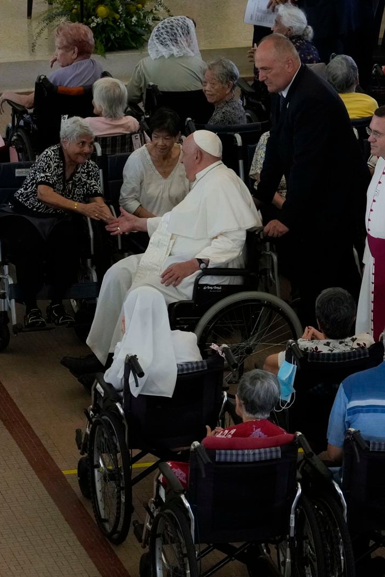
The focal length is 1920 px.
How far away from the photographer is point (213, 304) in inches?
312

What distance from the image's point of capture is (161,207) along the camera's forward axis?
9.38 metres

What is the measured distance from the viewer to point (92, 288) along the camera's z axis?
8740 mm

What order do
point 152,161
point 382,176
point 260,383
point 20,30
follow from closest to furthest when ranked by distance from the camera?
point 260,383 → point 382,176 → point 152,161 → point 20,30

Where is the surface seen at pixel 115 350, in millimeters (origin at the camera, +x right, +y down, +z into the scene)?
(-267, 215, 6651)

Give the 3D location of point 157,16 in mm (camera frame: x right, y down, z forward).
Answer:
(-303, -2330, 16412)

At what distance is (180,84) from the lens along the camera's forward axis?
11385 millimetres

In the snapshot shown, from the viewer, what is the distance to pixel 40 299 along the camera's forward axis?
915cm

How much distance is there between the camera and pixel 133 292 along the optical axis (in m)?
6.72

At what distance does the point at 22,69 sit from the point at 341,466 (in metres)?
10.6

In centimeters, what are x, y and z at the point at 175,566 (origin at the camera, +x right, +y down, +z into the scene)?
(-5, 79, 542)

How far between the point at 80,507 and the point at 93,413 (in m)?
0.44

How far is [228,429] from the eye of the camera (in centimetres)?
558

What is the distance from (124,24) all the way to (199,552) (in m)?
10.9

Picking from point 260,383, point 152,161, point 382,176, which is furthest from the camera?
point 152,161

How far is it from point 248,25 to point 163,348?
39.2 feet

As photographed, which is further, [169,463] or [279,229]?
[279,229]

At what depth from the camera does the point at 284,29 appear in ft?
36.3

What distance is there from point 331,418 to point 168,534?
611 millimetres

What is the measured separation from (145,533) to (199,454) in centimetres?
82

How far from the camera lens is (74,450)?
302 inches

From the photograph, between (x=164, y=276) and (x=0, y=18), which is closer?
(x=164, y=276)
